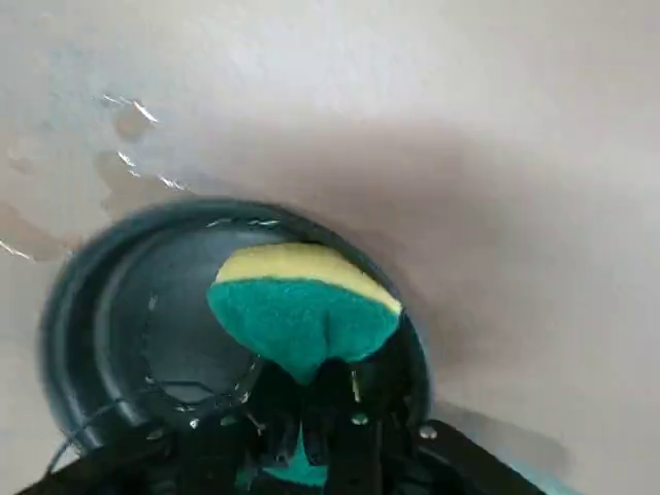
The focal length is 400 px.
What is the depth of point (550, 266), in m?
0.162
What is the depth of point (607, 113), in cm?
14.3
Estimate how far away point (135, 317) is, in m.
0.185
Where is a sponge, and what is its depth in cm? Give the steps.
Pixel: (294, 303)
Endpoints: (233, 255), (365, 356)
Apparent size = √((365 − 233)² + (356 − 255)²) = 166 px
True size ≈ 6.1 cm
Depth = focal length × true size / apparent size = 400 × 6.1 / 166 = 14.7 cm
